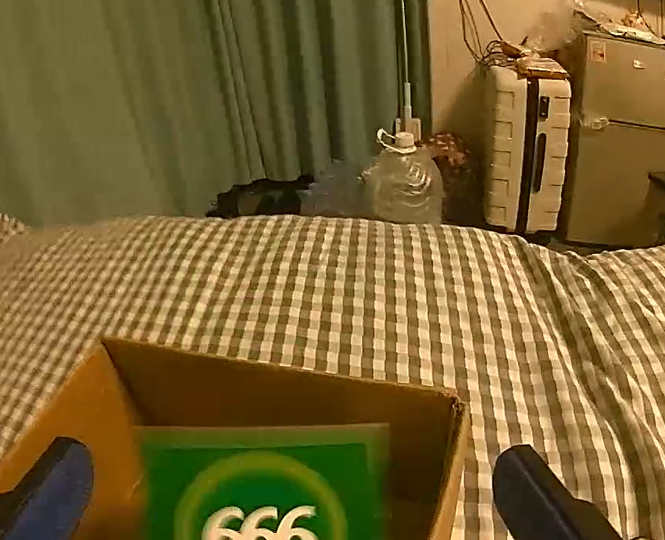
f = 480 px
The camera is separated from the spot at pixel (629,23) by 1.4 m.
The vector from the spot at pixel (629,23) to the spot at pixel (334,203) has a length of 1.4 m.
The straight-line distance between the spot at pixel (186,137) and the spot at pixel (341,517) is 1.8 m.
